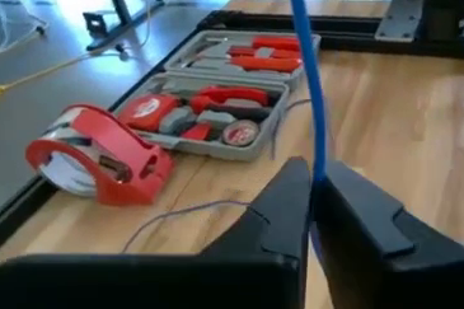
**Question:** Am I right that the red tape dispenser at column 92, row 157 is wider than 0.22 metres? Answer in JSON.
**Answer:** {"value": false}

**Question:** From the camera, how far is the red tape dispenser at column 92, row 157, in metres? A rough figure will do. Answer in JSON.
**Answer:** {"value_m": 0.39}

